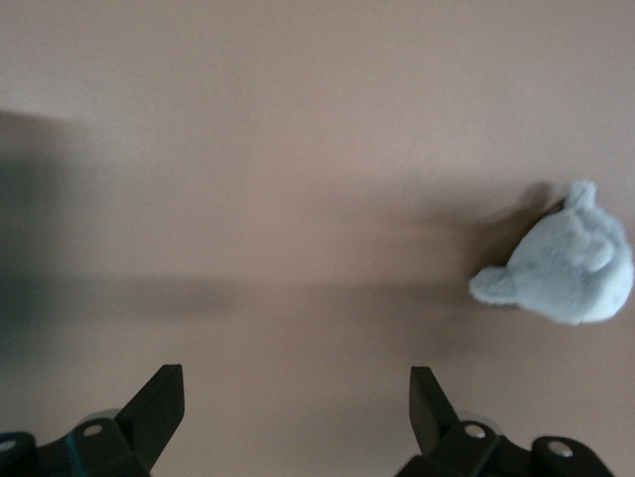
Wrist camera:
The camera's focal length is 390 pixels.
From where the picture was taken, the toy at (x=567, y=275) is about 276 millimetres away.
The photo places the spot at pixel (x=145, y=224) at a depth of 276 millimetres.
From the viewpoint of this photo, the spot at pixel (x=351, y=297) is 311 millimetres away.
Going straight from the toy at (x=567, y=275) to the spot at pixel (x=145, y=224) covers 307 millimetres.
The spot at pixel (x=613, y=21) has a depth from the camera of 298 millimetres.
